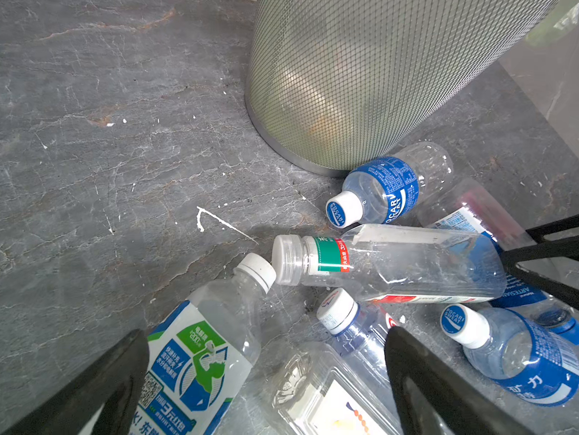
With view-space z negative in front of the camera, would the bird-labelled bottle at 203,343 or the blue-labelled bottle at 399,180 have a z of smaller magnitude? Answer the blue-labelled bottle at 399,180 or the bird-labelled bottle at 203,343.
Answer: the bird-labelled bottle
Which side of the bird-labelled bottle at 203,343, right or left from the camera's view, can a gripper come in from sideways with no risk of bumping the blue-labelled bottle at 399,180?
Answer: left
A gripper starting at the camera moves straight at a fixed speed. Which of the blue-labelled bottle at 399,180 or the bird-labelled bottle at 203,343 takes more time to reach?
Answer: the blue-labelled bottle
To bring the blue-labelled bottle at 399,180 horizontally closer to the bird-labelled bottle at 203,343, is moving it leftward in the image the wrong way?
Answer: no
